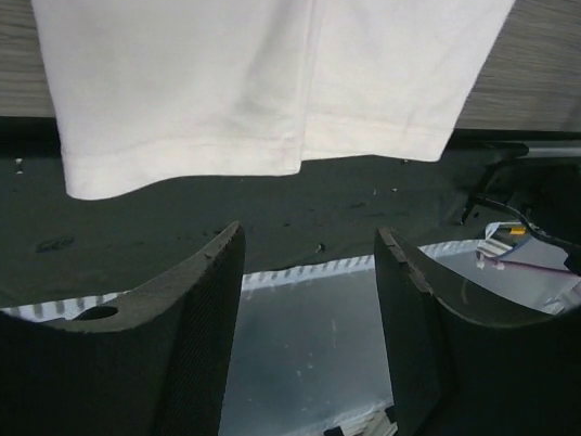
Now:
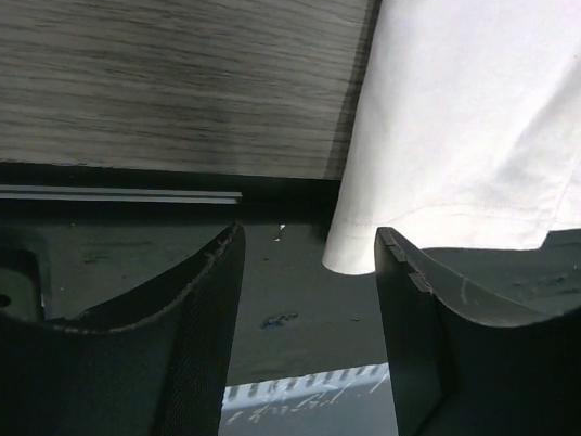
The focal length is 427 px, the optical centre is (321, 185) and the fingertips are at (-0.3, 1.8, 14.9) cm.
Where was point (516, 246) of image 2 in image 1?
[272, 172]
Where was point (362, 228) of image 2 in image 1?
[87, 158]
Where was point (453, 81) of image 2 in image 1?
[141, 24]
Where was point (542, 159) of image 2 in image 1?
[270, 93]
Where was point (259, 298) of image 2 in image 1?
[24, 225]
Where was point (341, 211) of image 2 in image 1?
[64, 144]
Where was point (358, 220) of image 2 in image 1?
[80, 152]
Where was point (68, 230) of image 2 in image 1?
out of view
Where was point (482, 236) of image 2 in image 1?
[236, 164]
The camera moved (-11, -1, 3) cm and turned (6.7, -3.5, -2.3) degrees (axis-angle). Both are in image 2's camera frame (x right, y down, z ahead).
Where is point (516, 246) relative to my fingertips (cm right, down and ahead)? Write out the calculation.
Same point in image 1: (272, 172)
Lens distortion: small
Corrected for the turn = (272, 172) rotated by (-6.7, 3.5, 2.3) degrees = (298, 221)
Disparity in x = 298 - 516 = -218 px
Pixels from centre = 298 - 321 = -23 px
Depth = (focal length * move right - pixels from centre * move ahead) / disparity = (427 * (-11) - (-23) * 3) / (-218) = (-4697 - (-69)) / (-218) = -4628 / (-218) = 21.2 cm
Right of the camera = (x - centre x) * depth / focal length = (516 - 321) * 21.2 / 427 = 9.7 cm
Down from the camera = (y - centre y) * depth / focal length = (246 - 185) * 21.2 / 427 = 3.0 cm
Offset = (right, down, depth) - fingertips = (9.7, 3.0, 21.2) - (-0.3, 1.8, 14.9) = (10.0, 1.2, 6.3) cm
Between the fingers? no
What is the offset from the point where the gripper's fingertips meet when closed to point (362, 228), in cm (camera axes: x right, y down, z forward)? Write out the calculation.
Same point in image 1: (87, 158)
Lens distortion: small
Corrected for the turn = (87, 158) rotated by (-6.7, 3.5, 2.3) degrees = (120, 199)
Disparity in x = 120 - 362 = -242 px
Pixels from centre = 120 - 321 = -201 px
Depth = (focal length * move right - pixels from centre * move ahead) / disparity = (427 * (-11) - (-201) * 3) / (-242) = (-4697 - (-603)) / (-242) = -4094 / (-242) = 16.9 cm
Right of the camera = (x - centre x) * depth / focal length = (362 - 321) * 16.9 / 427 = 1.6 cm
Down from the camera = (y - centre y) * depth / focal length = (228 - 185) * 16.9 / 427 = 1.7 cm
Offset = (right, down, depth) - fingertips = (1.6, 1.7, 16.9) - (-0.3, 1.8, 14.9) = (1.9, -0.1, 2.0) cm
Between the fingers? maybe
